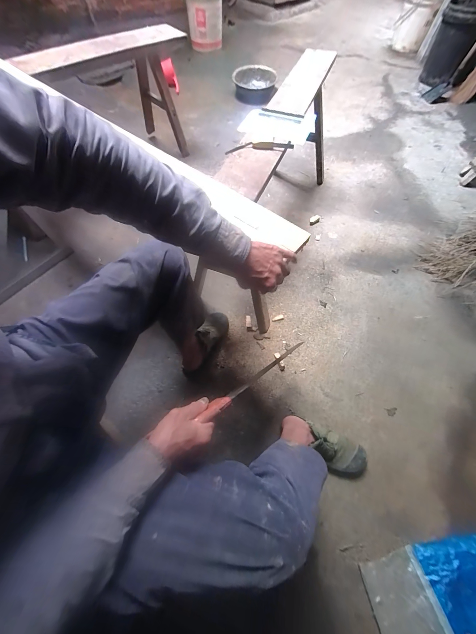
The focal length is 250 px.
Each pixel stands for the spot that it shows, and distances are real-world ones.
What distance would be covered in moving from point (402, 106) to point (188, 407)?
7.562ft

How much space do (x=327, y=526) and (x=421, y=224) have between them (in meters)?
1.284

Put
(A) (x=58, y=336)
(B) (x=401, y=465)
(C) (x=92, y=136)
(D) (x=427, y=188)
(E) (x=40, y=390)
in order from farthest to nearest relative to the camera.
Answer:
(D) (x=427, y=188), (B) (x=401, y=465), (A) (x=58, y=336), (E) (x=40, y=390), (C) (x=92, y=136)

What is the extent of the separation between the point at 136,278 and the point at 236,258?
19.6cm

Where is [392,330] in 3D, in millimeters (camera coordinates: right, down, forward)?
(577, 51, 924)

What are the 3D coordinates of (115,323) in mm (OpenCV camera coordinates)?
(-229, 13, 464)

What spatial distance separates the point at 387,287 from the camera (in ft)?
3.308

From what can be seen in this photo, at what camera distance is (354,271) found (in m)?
1.066

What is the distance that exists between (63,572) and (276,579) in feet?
0.787

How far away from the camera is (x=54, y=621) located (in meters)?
0.246

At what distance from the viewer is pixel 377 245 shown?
44.41 inches

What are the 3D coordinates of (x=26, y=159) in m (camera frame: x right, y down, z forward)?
(-0.195, -0.145, 0.229)

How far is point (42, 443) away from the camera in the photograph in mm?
313

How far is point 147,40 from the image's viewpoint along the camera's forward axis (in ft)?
3.623

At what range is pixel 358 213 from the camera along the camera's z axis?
1.252 m

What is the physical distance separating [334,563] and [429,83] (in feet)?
9.122

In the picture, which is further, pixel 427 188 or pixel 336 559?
pixel 427 188

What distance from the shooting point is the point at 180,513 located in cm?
33.0

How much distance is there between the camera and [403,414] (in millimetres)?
792

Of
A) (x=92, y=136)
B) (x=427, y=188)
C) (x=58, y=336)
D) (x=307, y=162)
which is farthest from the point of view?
(x=307, y=162)

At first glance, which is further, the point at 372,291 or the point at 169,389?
the point at 372,291

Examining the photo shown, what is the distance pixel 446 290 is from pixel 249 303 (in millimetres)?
784

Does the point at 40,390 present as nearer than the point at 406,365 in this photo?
Yes
